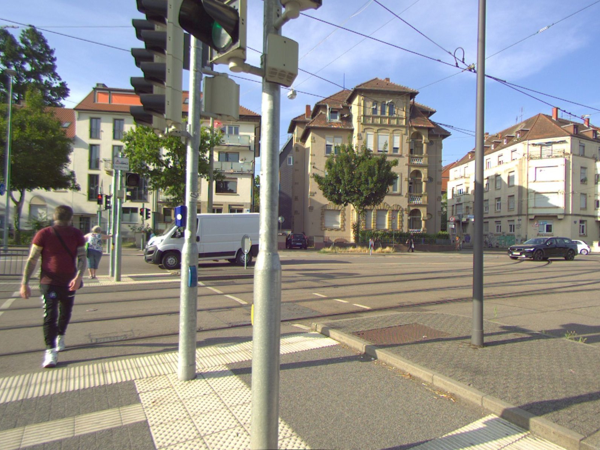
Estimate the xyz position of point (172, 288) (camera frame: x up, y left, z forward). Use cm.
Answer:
(-149, 310, 896)

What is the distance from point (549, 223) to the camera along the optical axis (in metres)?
48.9

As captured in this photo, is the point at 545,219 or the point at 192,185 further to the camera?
the point at 545,219

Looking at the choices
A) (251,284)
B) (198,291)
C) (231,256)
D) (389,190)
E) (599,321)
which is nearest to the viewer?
(599,321)

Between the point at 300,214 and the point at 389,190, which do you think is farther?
the point at 300,214

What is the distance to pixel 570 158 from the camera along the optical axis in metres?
48.3

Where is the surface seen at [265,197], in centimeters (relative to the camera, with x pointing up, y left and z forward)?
(15, 19, 208)

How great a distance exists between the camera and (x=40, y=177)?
88.4ft

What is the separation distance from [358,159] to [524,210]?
33083 millimetres

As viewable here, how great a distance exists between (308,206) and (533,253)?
2151 centimetres

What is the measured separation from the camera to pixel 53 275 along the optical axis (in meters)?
4.04

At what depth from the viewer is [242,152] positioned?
38735mm

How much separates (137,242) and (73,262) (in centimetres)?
2967

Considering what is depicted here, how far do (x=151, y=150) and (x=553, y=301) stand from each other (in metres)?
25.7

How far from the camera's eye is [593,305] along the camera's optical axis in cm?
775

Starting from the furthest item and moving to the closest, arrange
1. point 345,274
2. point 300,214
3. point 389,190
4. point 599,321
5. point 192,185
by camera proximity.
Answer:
point 300,214, point 389,190, point 345,274, point 599,321, point 192,185

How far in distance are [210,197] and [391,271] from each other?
84.4 ft

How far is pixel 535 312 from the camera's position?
684 cm

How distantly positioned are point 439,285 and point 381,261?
733cm

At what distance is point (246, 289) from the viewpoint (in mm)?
8972

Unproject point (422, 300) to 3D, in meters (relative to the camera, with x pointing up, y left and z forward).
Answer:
(-1.56, -2.62, 7.92)

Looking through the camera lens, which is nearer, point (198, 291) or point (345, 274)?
point (198, 291)

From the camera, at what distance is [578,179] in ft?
161
